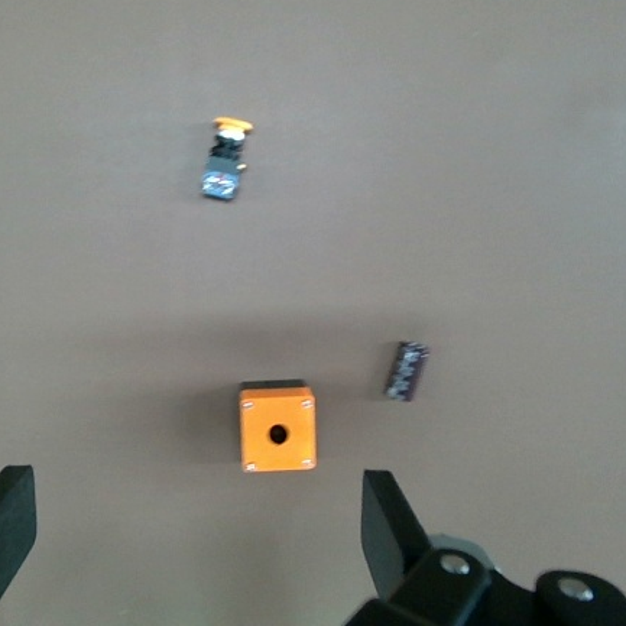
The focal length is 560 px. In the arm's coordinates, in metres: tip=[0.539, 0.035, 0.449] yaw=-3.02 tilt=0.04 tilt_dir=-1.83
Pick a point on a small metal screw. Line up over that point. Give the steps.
Small metal screw: pixel (573, 589)
Spot straight below the gripper: (221, 303)
Offset right in the image ~ 0.067 m
Offset up in the image ~ 0.011 m, ignoring height (the point only appears below the landing spot because of the viewpoint)
Image right, in the arm's axes = (cos(yaw), sin(yaw)) = (cos(-3.02), sin(-3.02)) = (-0.993, -0.121)
Image up, in the arm's axes = (-sin(yaw), cos(yaw)) = (0.121, -0.993)
Move = offset right * image right + offset up * image up = 0.067 * (-0.993, -0.121) + 0.011 * (0.121, -0.993) = (-0.065, -0.019) m
Target = tip + move = (0.539, 0.035) + (-0.065, -0.019) = (0.474, 0.016) m
Length of the move = sqrt((-0.065)**2 + (-0.019)**2) = 0.068 m
Already lined up (within 0.02 m)? 0.068 >= 0.02, so no
